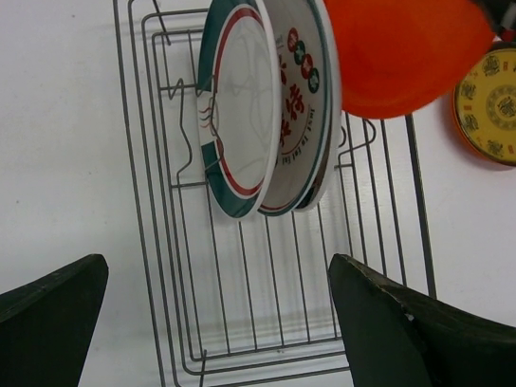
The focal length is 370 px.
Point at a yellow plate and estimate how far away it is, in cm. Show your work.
Pixel: (491, 100)
Endpoints: (491, 51), (491, 159)
Span in pixels = 159 - 51 = 108 px
Real span: about 13.2 cm
Depth = focal length * real span / span in pixels = 370 * 13.2 / 108 = 45.2 cm
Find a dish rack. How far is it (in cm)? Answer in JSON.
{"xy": [248, 337], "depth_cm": 42.5}
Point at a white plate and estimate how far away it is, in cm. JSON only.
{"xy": [239, 81], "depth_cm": 32.5}
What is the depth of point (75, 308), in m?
0.122
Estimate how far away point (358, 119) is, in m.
0.438
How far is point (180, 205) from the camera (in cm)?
41.9
